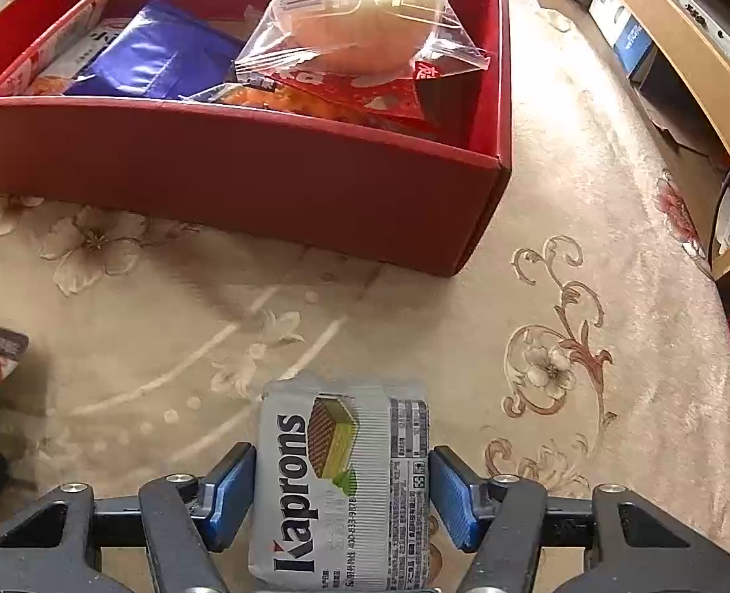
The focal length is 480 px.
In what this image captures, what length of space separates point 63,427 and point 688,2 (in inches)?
25.35

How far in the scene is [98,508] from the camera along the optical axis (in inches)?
2.99

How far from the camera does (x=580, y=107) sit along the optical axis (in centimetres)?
26.5

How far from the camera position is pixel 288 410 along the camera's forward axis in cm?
13.0

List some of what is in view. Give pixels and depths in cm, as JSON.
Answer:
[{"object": "purple packet", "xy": [152, 55], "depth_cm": 21.2}, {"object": "beige floral cloth", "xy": [478, 322], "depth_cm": 19.1}, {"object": "bagged bun", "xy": [367, 16], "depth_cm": 14.8}, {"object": "red box", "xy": [217, 166], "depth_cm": 16.3}]

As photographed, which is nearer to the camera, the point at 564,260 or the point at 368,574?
the point at 368,574

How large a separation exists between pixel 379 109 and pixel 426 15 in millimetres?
43

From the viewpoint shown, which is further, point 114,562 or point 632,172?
point 632,172

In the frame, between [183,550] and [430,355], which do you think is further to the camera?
[430,355]

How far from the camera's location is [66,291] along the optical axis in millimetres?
182

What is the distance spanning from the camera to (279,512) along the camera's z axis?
0.390 ft

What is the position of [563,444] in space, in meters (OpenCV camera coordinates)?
(0.078, 0.056, 0.171)

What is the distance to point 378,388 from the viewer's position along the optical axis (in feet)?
0.440

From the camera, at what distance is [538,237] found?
214 mm

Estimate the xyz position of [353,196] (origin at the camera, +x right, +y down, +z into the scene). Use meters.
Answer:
(-0.004, -0.034, 0.164)

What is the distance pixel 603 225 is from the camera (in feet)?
0.728

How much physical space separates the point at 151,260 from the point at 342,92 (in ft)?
0.343

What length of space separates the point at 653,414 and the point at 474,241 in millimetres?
109
